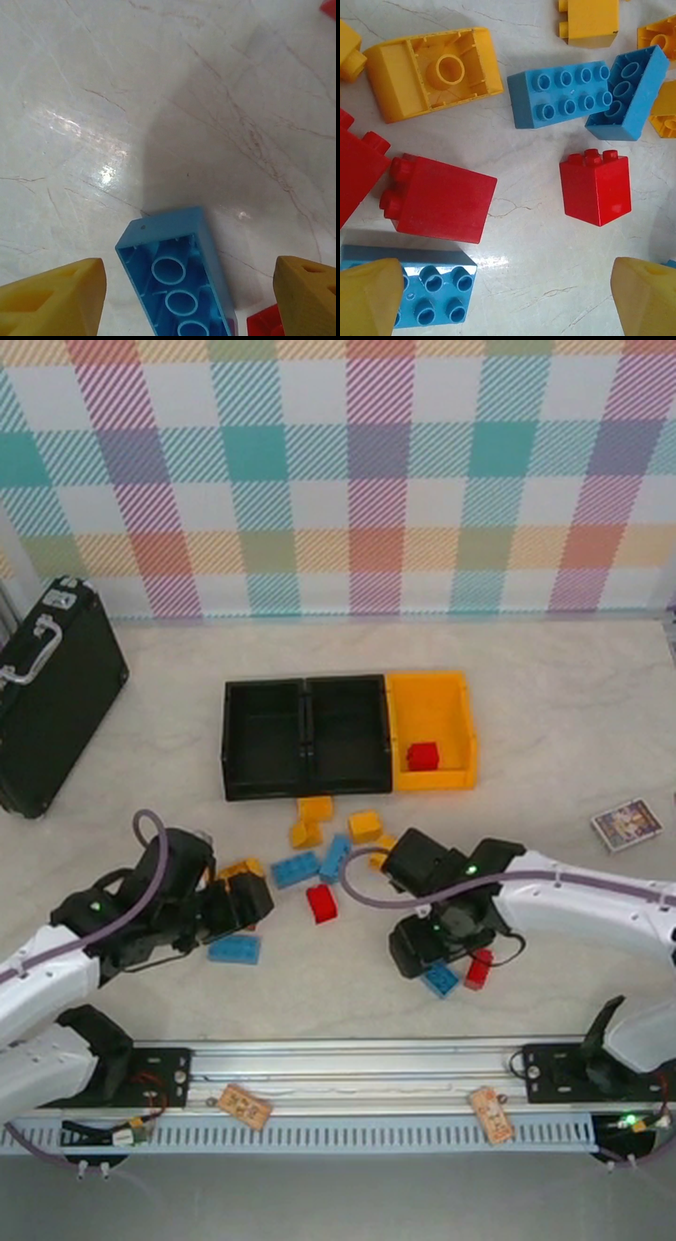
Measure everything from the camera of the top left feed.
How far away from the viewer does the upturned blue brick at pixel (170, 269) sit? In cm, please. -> roughly 10.9cm
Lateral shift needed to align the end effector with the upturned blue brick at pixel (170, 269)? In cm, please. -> 0.7cm left
